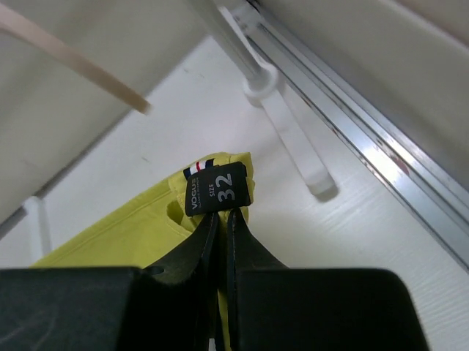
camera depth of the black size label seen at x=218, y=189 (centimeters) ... 12.5
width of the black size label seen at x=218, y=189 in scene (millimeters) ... 20
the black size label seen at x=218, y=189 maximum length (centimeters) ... 2.9
